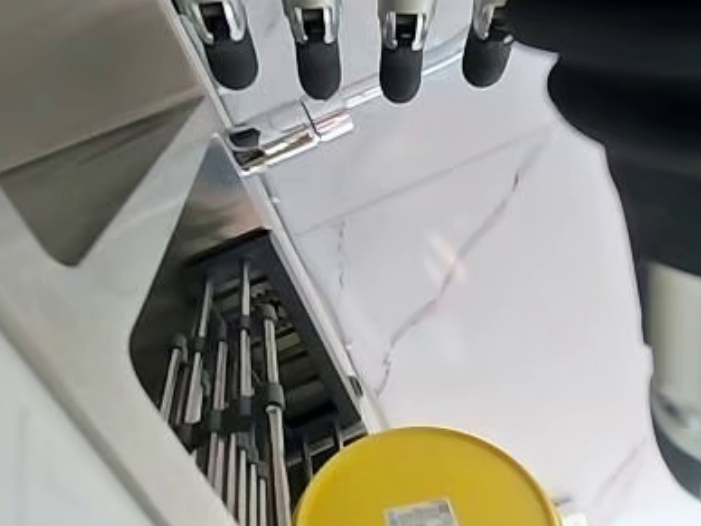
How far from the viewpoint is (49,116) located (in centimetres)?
45.2

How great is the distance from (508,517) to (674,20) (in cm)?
40.4

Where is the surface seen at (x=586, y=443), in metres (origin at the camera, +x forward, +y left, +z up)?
(0.814, -0.345, -0.264)

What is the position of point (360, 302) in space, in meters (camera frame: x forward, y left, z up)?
(0.682, -0.012, -0.047)

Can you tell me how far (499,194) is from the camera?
2.133 ft

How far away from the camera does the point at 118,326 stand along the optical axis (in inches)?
5.08

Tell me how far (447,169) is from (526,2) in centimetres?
58.2

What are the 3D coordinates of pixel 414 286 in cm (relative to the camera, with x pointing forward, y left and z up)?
(68.3, -7.8, -2.8)

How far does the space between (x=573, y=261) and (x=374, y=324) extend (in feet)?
0.872

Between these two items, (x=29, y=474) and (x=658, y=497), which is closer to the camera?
(x=29, y=474)

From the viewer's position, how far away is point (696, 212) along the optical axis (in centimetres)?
5.9

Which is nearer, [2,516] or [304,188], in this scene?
[2,516]

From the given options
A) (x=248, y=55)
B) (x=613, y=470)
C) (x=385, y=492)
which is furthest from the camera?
(x=613, y=470)

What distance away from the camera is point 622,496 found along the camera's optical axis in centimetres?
86.4

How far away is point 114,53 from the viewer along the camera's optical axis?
1.456ft

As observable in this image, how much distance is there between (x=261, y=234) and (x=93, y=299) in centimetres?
34.9

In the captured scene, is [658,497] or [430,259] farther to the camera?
[658,497]

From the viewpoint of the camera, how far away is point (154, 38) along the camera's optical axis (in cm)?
44.4

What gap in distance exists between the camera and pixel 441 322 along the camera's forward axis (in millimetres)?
707

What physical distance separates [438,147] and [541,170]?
0.132 metres

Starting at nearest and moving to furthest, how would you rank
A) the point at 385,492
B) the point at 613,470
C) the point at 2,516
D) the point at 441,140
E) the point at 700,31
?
the point at 700,31, the point at 2,516, the point at 385,492, the point at 441,140, the point at 613,470

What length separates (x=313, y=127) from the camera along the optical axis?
1.505 ft

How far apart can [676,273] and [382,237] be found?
0.587 meters
